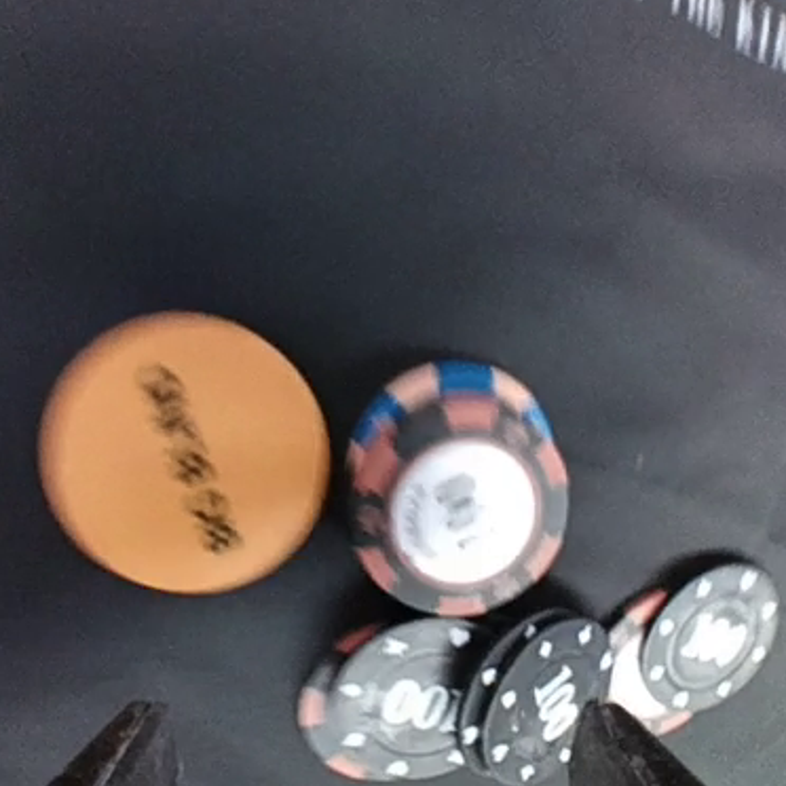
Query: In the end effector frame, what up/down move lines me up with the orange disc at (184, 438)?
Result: up 27 millimeters
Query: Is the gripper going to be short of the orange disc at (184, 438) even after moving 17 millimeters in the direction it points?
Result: yes
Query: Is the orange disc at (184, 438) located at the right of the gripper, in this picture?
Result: no
